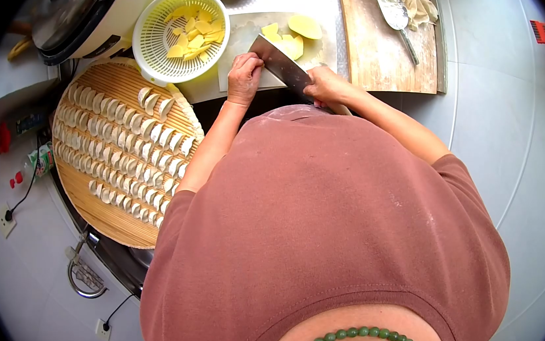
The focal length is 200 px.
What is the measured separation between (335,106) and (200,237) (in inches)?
14.22

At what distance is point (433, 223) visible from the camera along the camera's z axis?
130mm

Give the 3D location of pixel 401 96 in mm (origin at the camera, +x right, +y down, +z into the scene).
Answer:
(550, -327, 700)

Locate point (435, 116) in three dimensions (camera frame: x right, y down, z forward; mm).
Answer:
(588, -206, 542)

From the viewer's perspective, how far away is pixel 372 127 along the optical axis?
0.680ft

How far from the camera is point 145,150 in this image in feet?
1.43

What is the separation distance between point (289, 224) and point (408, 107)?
2.705ft

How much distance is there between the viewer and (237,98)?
0.41 metres

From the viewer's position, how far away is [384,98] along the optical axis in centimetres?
74.9

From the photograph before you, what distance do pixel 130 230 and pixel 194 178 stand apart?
454 mm

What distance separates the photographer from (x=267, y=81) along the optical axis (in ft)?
1.50

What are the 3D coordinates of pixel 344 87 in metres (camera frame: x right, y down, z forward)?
(0.126, -0.148, 0.323)

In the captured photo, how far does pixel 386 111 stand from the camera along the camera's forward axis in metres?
0.30

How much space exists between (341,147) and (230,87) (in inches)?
11.73

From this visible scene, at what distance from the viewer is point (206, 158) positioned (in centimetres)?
36.1

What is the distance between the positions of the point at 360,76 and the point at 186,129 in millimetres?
456

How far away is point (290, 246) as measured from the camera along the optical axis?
0.15 m

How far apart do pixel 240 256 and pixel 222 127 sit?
11.81 inches
